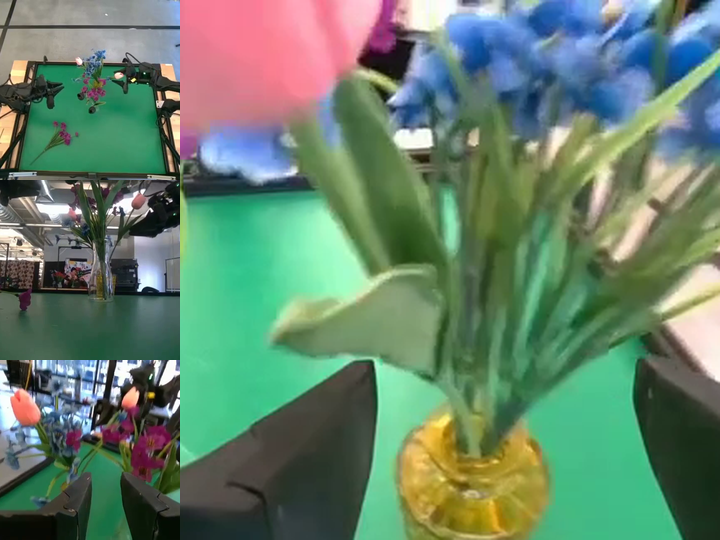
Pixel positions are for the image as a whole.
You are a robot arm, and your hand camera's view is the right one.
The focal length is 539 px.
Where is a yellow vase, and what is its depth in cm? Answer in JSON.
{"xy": [474, 500], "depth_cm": 23.7}
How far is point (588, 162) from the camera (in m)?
0.181
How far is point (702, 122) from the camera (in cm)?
17.2
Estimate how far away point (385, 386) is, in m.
0.394
